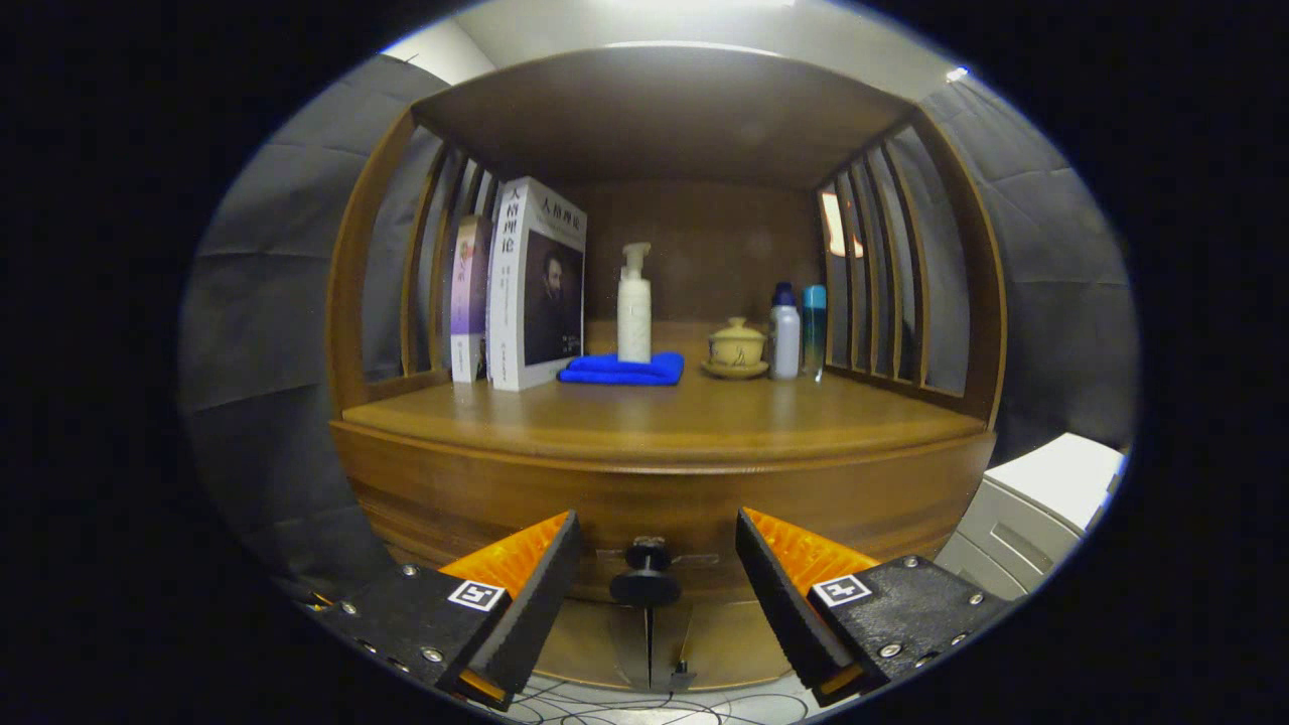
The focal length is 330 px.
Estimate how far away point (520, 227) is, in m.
0.288
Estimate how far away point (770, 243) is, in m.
0.478
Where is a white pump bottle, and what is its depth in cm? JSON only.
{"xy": [634, 307], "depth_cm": 40.0}
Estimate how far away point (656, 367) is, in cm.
36.6
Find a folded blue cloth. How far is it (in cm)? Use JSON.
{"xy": [624, 371], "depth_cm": 36.7}
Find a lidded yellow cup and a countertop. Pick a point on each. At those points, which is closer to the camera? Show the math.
Lidded yellow cup: pixel (737, 348), depth: about 38.3 cm
Countertop: pixel (654, 419), depth: about 23.9 cm
Depths: 23.9 < 38.3
Answer: countertop
